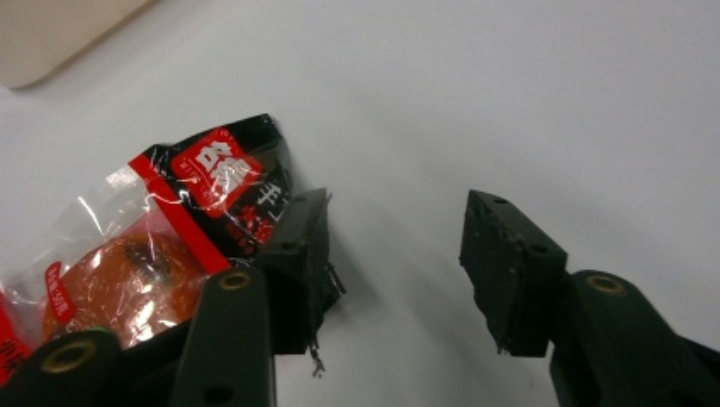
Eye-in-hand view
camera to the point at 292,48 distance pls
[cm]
approx. 21.0 cm
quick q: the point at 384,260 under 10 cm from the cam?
no
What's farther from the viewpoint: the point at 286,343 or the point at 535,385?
the point at 535,385
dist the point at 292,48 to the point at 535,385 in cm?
approx. 20.2 cm
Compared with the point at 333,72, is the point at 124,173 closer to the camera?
yes
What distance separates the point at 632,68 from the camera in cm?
approx. 18.4 cm
